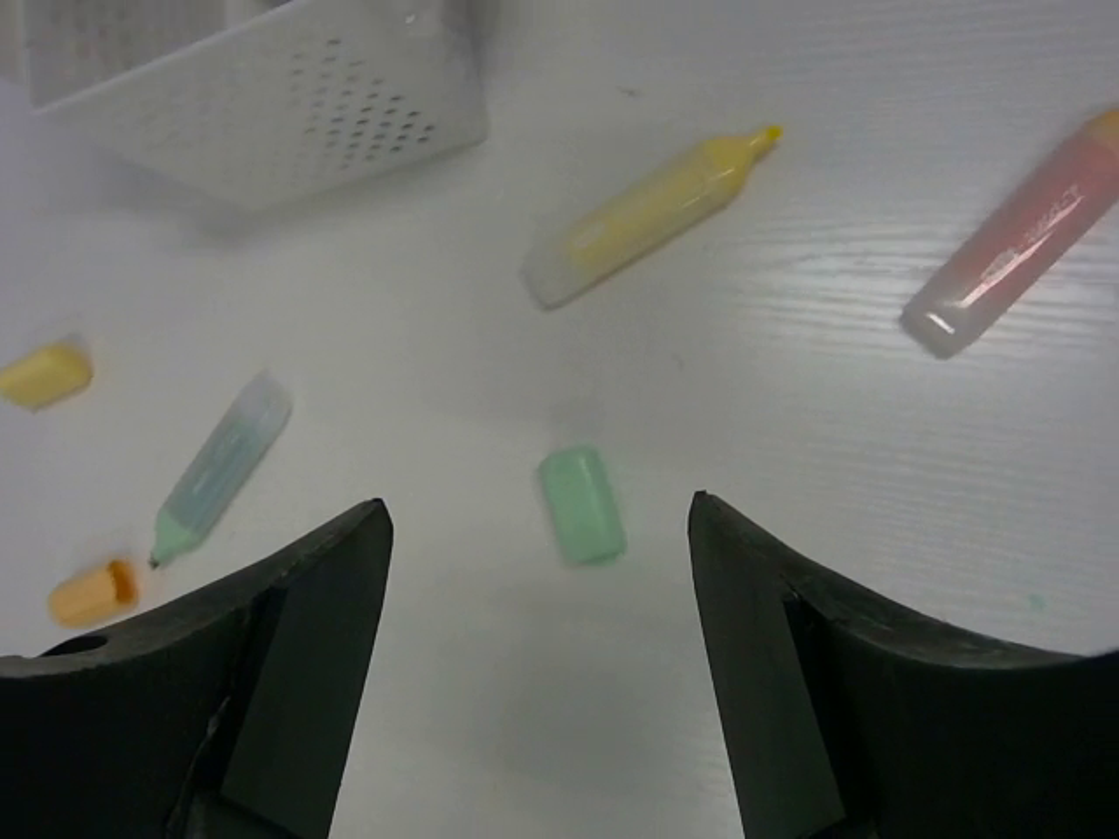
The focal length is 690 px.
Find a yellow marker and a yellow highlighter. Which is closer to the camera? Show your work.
Yellow marker: at (56, 371), depth ~ 32.5 cm
Yellow highlighter: at (701, 182), depth ~ 24.7 cm
Compare the depths: 24.7 < 32.5
Closer to the camera: yellow highlighter
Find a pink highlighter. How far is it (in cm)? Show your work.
Pixel: (1070, 191)
Edges: (1000, 208), (1053, 261)
Apparent span = sqrt((1053 - 1000)**2 + (261 - 208)**2) = 75 px
Actual span ~ 2.4 cm
Depth = focal length * actual span / apparent span = 690 * 2.4 / 75 = 22.1 cm
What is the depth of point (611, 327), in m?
0.26
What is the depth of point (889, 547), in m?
0.23
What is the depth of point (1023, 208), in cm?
21.9
